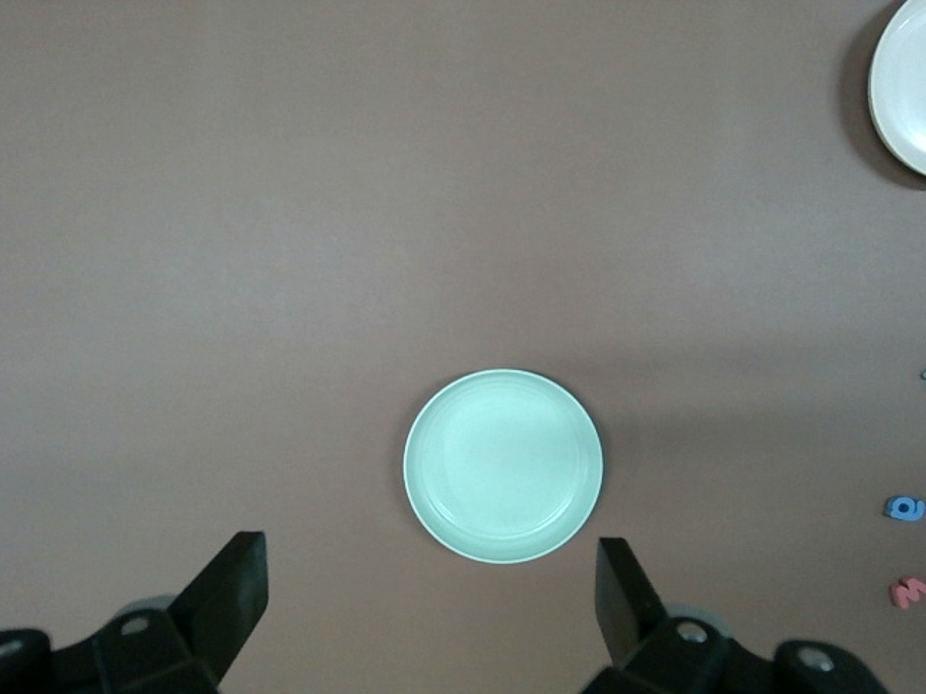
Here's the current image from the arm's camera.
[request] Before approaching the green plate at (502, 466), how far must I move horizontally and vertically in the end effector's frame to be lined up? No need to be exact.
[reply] Move the gripper 5cm right and 9cm down.
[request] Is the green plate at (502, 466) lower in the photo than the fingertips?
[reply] Nope.
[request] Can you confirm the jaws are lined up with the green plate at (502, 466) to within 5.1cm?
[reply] Nope
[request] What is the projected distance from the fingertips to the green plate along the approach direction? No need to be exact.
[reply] Still 41cm.
